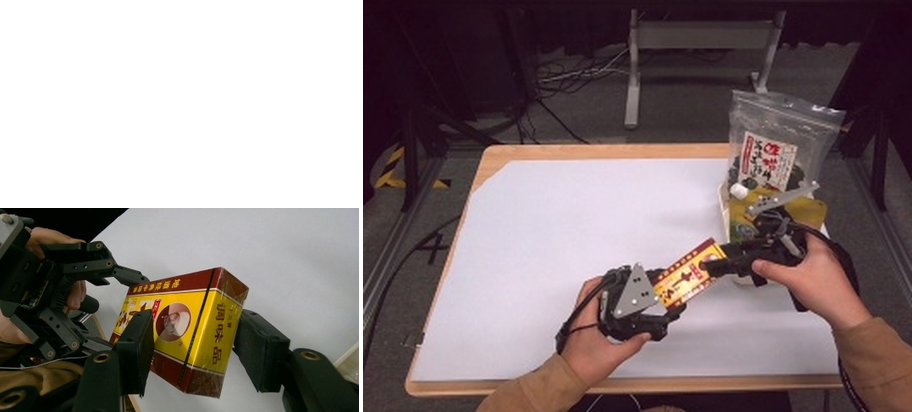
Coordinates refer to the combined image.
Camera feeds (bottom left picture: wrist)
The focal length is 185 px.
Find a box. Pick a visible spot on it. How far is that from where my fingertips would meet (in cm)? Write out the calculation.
Where the fingertips would meet: at (193, 321), depth: about 11.2 cm
Box: at (191, 327), depth: about 9.7 cm
Forward = object depth - fingertip depth = 9.7 - 11.2 = -1.5 cm
Right of the fingertips: about -0.3 cm
Down from the fingertips: about 0.3 cm
Total distance = sqrt(forward^2 + right^2 + down^2) = sqrt((-1.5)^2 + (-0.3)^2 + 0.3^2) = 1.6 cm
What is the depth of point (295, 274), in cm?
24.4
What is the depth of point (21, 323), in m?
0.162
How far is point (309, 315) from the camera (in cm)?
21.6
